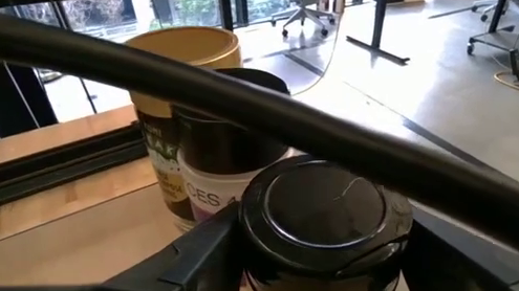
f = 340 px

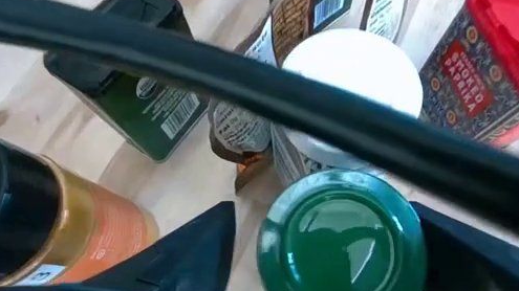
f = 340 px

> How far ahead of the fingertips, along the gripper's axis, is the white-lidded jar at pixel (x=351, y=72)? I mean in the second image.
0.013 m
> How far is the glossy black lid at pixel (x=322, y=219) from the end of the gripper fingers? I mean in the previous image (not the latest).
0.024 m
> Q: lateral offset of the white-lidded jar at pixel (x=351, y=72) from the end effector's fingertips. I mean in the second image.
0.009 m to the right
